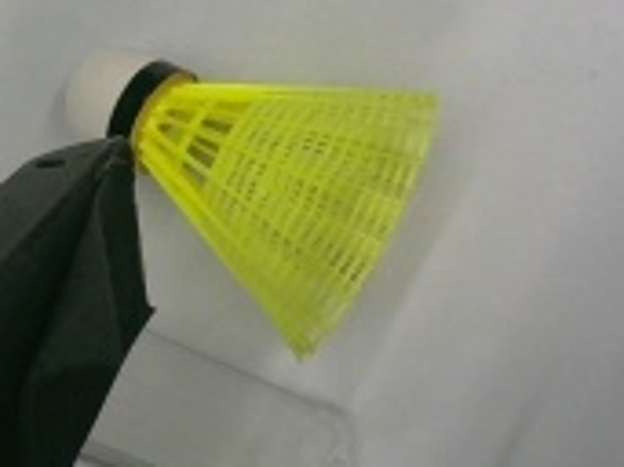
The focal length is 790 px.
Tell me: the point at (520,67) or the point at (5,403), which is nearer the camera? The point at (5,403)
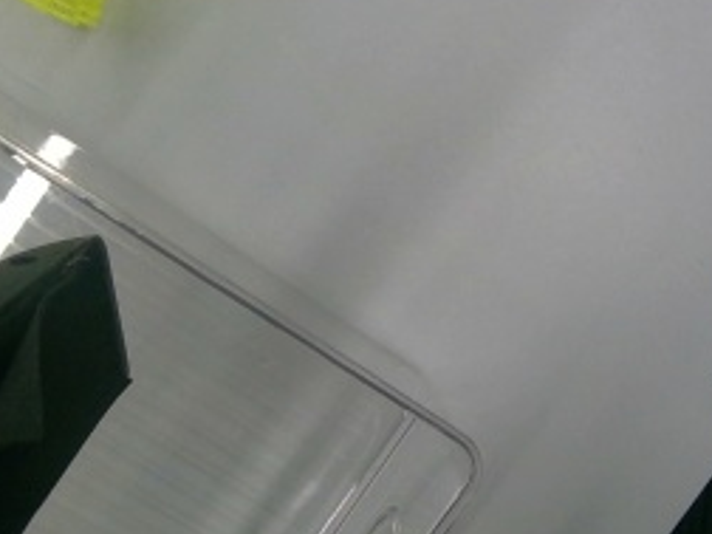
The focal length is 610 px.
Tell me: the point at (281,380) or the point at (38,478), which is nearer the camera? The point at (38,478)
